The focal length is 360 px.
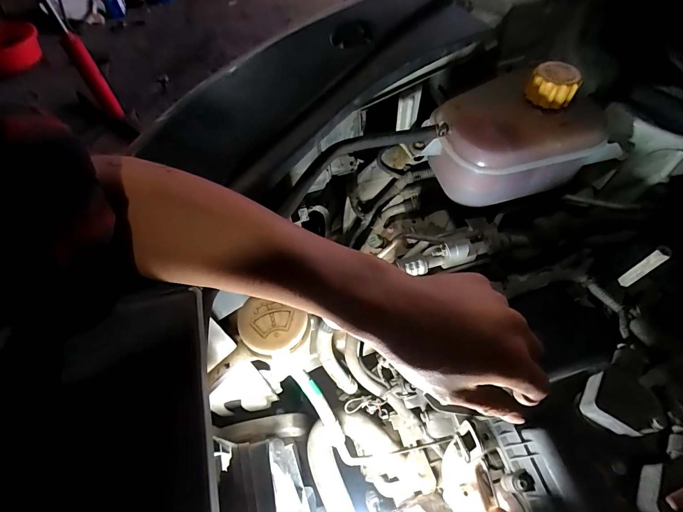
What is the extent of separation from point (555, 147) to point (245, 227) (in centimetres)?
34.2

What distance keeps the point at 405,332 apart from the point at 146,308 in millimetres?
201

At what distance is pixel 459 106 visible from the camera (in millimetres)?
412

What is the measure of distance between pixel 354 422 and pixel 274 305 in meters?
0.36

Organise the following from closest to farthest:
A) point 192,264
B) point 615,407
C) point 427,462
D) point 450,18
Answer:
point 192,264, point 615,407, point 450,18, point 427,462

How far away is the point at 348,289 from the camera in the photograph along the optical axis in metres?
0.22

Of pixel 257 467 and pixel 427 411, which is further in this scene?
pixel 427 411

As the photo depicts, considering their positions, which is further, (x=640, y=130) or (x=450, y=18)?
(x=640, y=130)

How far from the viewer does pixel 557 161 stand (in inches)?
15.39

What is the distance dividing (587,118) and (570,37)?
12.5cm

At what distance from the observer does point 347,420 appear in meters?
0.57

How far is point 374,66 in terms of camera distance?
348mm

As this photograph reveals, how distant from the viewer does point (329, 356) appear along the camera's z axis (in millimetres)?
537

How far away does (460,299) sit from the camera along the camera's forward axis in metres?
0.22

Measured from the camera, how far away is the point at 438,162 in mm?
444

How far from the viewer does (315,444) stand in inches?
23.02

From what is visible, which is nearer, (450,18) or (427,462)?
(450,18)

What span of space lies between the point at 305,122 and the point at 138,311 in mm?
213

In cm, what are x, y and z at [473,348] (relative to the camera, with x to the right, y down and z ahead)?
(7.7, 5.4, 20.8)

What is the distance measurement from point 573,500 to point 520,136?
1.234ft

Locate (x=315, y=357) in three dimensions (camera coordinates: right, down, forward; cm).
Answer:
(-4.7, 18.0, 63.2)

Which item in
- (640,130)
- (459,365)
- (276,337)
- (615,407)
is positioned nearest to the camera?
(459,365)

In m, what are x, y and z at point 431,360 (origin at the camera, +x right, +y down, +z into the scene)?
(0.054, 0.062, 0.212)
